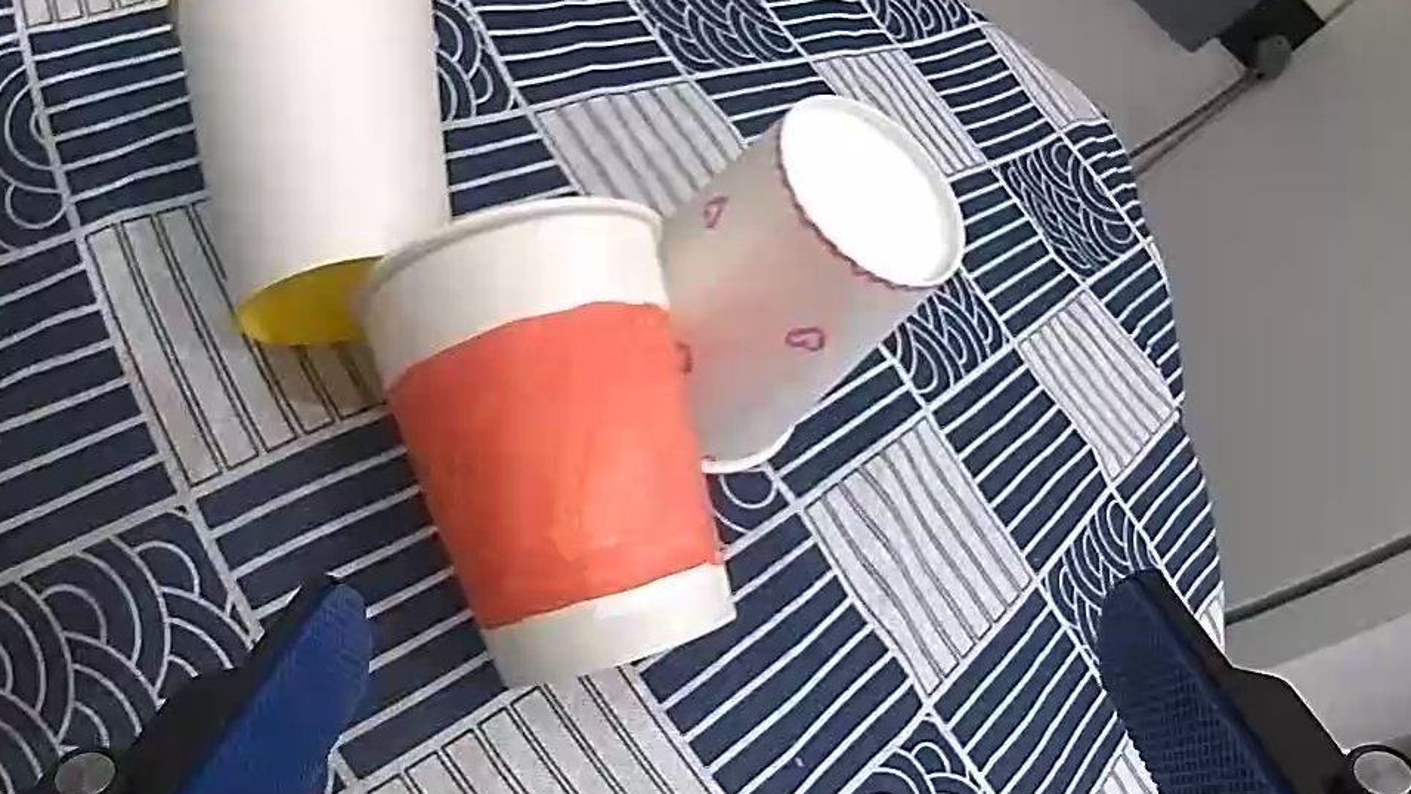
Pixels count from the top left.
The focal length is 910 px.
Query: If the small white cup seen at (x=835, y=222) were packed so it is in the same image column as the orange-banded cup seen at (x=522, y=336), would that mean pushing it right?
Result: no
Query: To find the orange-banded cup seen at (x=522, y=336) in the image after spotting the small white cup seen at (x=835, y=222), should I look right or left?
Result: left
